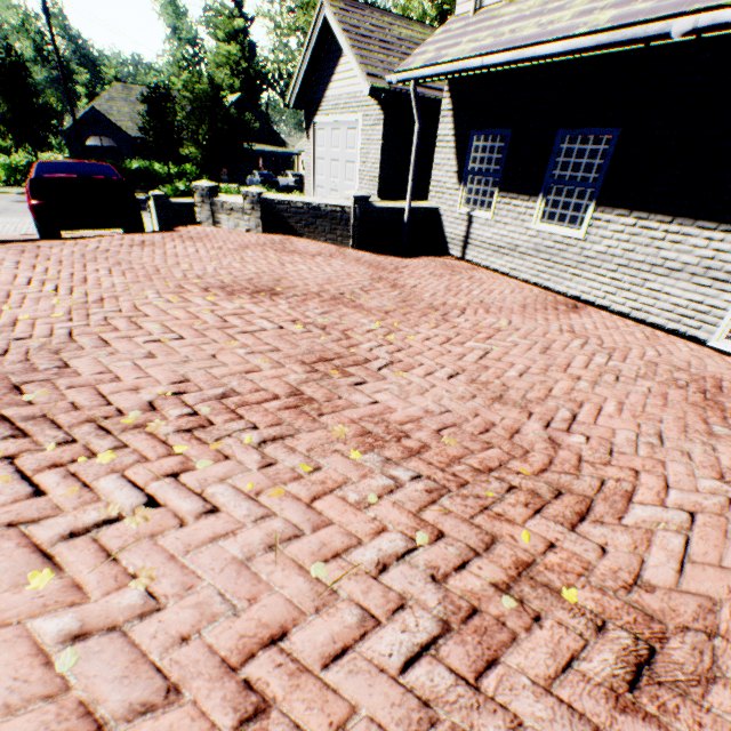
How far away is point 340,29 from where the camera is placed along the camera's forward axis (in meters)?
9.71

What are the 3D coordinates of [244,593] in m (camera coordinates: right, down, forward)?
(-0.57, 1.07, 1.72)

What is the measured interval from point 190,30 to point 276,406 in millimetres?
98406

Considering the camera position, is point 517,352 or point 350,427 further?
point 517,352

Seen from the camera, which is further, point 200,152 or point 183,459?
point 200,152

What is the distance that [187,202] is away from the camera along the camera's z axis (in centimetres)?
1262

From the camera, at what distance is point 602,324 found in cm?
566

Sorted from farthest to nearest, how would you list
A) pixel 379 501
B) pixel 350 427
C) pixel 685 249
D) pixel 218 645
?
pixel 685 249, pixel 350 427, pixel 379 501, pixel 218 645

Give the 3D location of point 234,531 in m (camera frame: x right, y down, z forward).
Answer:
(-0.71, 0.90, 1.98)

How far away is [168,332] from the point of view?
3.78 meters

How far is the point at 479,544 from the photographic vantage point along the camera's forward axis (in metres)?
2.10

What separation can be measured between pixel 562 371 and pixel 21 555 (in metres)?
4.62

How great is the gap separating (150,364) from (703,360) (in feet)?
21.6

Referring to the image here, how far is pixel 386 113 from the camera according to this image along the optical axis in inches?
391

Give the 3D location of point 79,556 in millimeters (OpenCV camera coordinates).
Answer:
(-1384, 925, 1768)

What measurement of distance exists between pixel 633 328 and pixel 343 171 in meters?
10.1

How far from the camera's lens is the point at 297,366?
3537mm

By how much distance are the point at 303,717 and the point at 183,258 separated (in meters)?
6.31

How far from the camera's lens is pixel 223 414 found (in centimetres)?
281

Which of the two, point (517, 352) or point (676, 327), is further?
point (676, 327)

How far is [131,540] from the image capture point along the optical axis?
6.13 ft

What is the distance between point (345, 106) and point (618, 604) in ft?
43.7

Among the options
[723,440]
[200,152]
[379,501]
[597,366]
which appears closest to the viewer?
[379,501]
